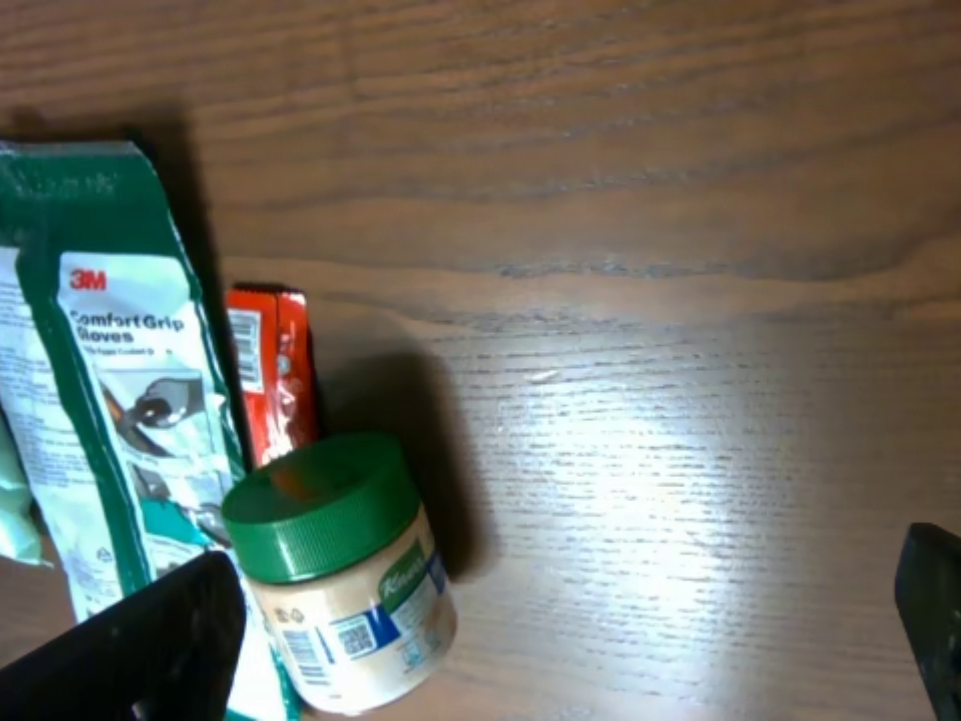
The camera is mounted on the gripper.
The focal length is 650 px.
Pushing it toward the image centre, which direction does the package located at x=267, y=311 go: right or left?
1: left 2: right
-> 2
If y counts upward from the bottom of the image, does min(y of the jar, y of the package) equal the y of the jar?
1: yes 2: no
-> 1
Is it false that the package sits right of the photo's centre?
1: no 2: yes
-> 2
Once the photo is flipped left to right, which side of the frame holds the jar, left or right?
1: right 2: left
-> 1
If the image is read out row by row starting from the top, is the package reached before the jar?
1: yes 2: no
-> 1
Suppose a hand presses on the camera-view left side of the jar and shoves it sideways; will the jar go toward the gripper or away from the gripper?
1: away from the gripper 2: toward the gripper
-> 2
